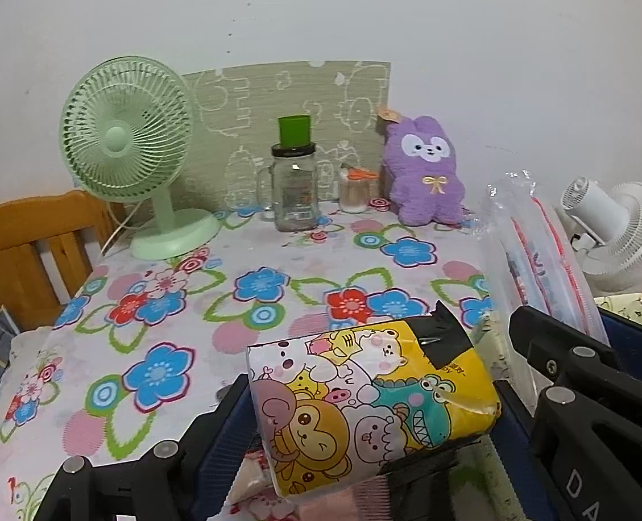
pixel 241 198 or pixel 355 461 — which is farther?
pixel 241 198

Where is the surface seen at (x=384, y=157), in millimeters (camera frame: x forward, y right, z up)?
(624, 113, 192)

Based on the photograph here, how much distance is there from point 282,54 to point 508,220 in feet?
1.95

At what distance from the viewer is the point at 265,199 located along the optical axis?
0.71m

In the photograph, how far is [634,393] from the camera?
0.164 feet

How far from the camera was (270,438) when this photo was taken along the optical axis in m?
0.09

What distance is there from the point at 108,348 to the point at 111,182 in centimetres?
23.3

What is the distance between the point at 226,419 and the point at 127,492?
3.6cm

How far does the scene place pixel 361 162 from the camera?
0.69 m

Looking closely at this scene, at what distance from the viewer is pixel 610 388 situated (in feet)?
0.18

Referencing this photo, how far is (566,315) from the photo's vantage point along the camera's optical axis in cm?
10.7

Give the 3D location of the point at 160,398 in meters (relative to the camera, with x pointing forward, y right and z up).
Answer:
(0.297, -0.161, -0.129)

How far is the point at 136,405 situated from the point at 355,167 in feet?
1.74

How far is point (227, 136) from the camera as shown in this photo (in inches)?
25.31

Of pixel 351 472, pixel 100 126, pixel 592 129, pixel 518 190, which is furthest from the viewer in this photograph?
pixel 592 129

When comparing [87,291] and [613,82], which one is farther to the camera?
[613,82]

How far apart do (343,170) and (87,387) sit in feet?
1.79

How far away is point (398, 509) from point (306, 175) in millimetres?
482

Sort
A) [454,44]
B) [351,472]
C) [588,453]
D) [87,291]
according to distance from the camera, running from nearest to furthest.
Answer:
[588,453], [351,472], [87,291], [454,44]

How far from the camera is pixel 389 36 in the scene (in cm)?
56.5

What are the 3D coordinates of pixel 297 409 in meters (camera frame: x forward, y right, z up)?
(0.094, -0.008, -0.043)

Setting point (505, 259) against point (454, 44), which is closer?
point (505, 259)

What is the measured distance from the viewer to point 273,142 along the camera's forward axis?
0.66 m
